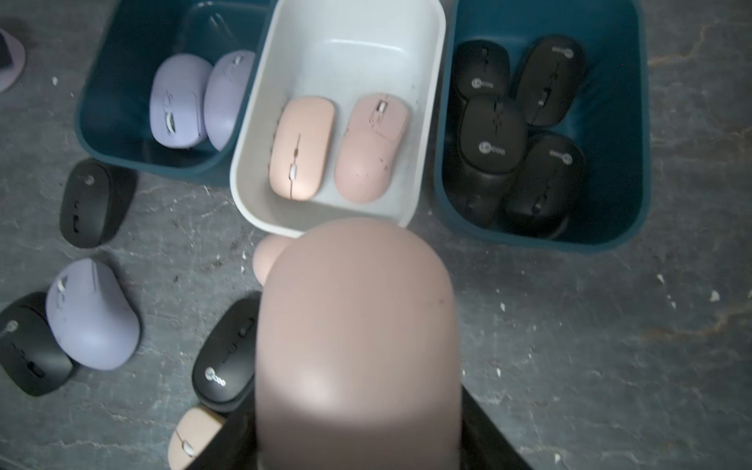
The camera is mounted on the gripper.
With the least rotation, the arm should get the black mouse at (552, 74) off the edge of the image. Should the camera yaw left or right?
Left
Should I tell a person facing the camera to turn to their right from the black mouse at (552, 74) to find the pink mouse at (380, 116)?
Yes
